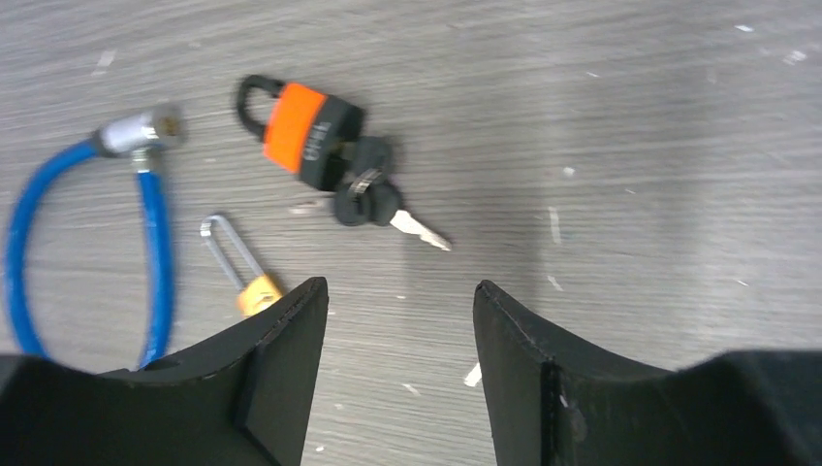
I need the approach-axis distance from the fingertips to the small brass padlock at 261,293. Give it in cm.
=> 4.9 centimeters
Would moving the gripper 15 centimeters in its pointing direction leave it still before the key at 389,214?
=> no
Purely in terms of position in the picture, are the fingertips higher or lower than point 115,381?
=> higher
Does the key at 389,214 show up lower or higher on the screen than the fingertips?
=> higher
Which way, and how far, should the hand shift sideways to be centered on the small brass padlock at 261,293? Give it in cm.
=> left by 8.0 centimeters
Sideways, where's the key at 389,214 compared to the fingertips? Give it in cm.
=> left by 0.5 centimeters
